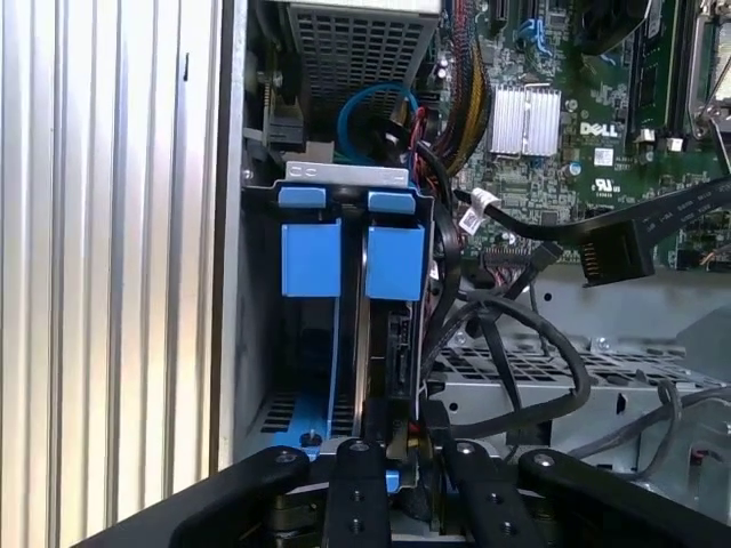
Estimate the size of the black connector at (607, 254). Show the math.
Physical size ≈ 1.6 cm
Edge pixels: (582, 259), (648, 246)
Apparent size = √((648 - 582)² + (259 - 246)²) = 67 px
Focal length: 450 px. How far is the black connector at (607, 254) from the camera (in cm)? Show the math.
Depth = focal length × physical size / apparent size = 450 × 1.6 / 67 = 10.7 cm
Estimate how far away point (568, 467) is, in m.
0.106
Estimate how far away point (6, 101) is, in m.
0.295
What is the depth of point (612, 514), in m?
0.091
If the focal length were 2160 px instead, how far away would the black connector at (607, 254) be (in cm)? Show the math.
Depth = focal length × physical size / apparent size = 2160 × 1.6 / 67 = 51.6 cm
